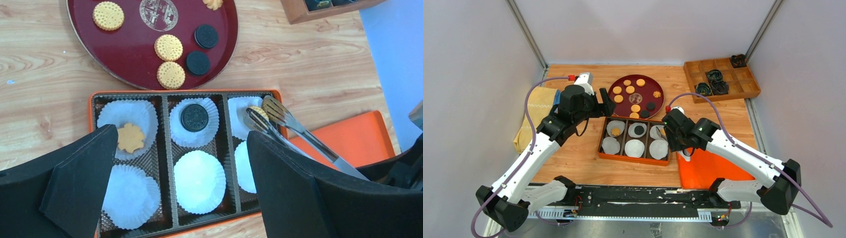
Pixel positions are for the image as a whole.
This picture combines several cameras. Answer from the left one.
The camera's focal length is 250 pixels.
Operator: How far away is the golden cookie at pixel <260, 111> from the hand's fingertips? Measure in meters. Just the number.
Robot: 0.335
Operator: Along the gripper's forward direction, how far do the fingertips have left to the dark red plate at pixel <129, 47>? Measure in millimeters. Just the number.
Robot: 248
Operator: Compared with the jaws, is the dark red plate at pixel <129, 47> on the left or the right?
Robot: left
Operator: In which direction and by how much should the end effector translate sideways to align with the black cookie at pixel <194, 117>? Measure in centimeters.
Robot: 1.9 to the right
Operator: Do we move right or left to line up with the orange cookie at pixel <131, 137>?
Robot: left
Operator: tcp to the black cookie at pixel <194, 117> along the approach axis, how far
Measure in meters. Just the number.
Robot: 0.164
